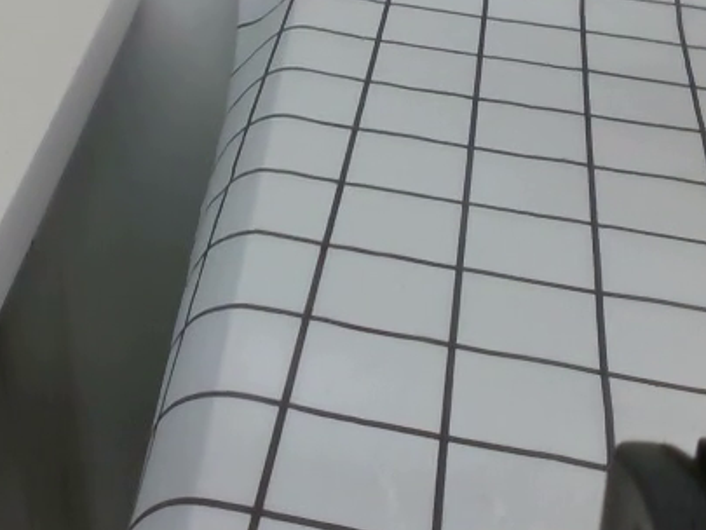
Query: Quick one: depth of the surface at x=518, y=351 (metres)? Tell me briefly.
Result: 0.358 m from the camera.
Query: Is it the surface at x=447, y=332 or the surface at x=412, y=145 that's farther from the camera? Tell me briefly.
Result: The surface at x=412, y=145 is further.
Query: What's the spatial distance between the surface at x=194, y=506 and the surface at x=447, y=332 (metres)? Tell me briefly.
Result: Roughly 0.111 m.
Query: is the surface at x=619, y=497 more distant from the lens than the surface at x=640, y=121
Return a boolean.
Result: false
